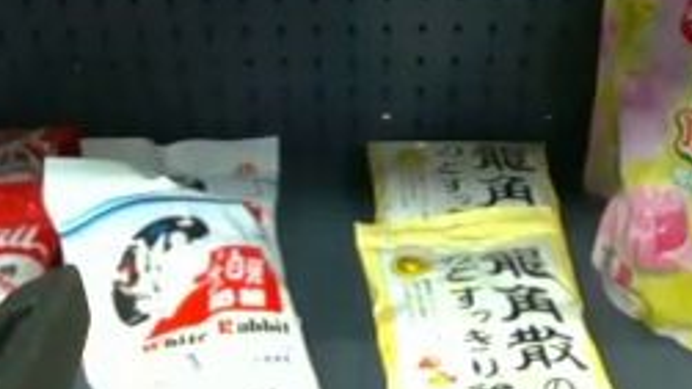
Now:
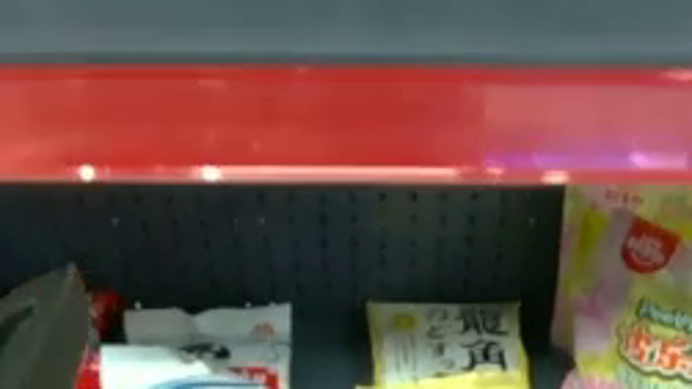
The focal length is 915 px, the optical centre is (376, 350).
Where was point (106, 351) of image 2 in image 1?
[51, 166]
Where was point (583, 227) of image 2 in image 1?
[628, 17]
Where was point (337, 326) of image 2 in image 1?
[333, 165]
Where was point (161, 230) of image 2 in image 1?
[123, 41]
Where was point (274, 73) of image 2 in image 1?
out of view
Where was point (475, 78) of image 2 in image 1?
out of view
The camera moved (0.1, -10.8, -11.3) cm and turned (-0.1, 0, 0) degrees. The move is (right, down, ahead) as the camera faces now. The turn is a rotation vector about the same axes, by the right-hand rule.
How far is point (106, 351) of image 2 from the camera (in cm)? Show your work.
Same point in image 1: (51, 166)
Lens distortion: small
With the camera's turn undone = (51, 166) rotated by (0.1, 0, 0) degrees = (51, 164)
Disparity in y = 164 - 351 = -187 px
Pixels from centre = 164 - 350 = -186 px
Depth = (focal length * move down - pixels from centre * move ahead) / disparity = (915 * (-10.8) - (-186) * (-11.3)) / (-187) = (-9882 - 2101.8) / (-187) = -11983.8 / (-187) = 64.1 cm
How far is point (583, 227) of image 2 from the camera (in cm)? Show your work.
Same point in image 1: (628, 17)
Lens distortion: small
With the camera's turn undone = (628, 17) rotated by (0.1, 0, 0) degrees = (628, 15)
Disparity in y = 15 - 227 = -212 px
Pixels from centre = 15 - 350 = -335 px
Depth = (focal length * move down - pixels from centre * move ahead) / disparity = (915 * (-10.8) - (-335) * (-11.3)) / (-212) = (-9882 - 3785.5) / (-212) = -13667.5 / (-212) = 64.5 cm
